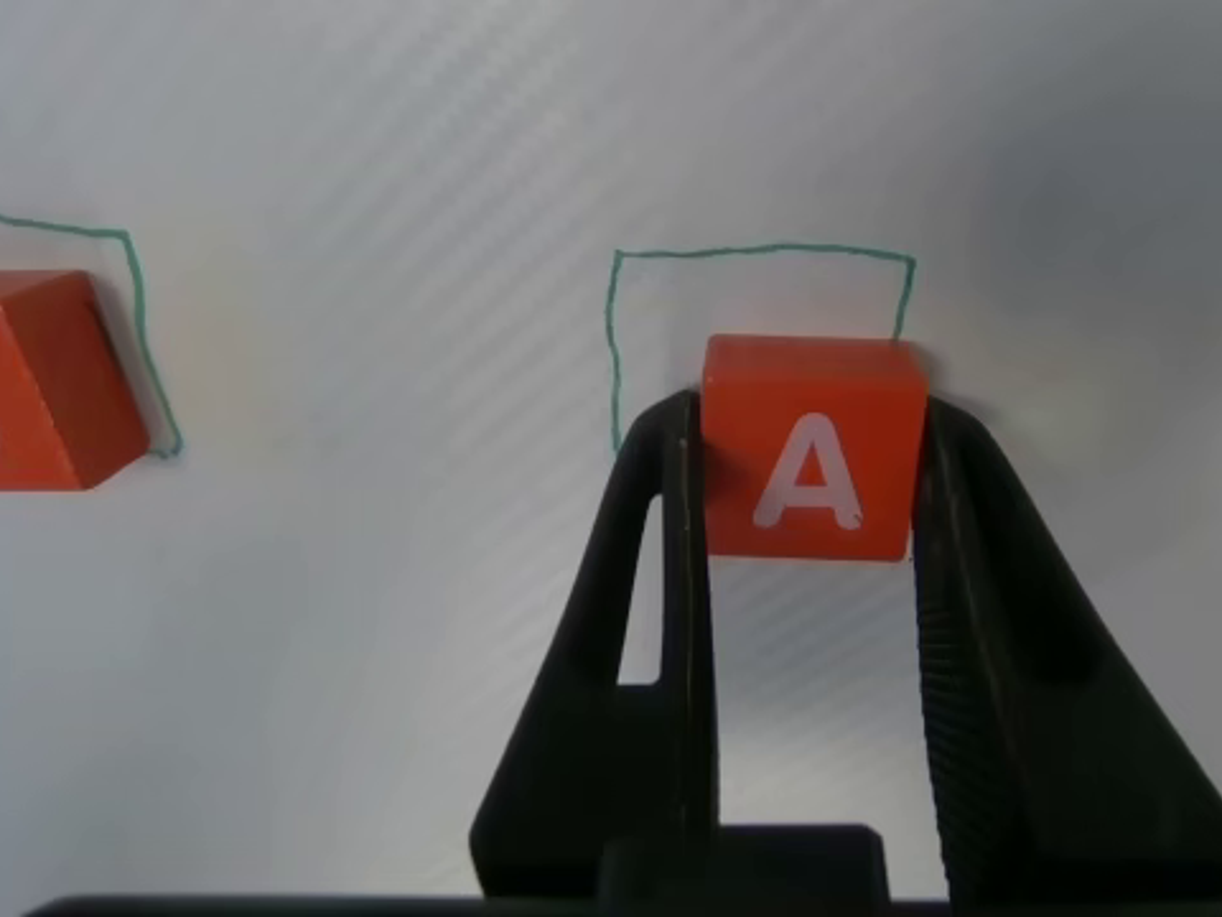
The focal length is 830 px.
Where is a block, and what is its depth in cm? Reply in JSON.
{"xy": [810, 398], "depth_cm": 10.8}
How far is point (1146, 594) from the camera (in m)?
0.136
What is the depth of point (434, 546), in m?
0.137
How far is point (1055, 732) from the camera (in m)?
0.072
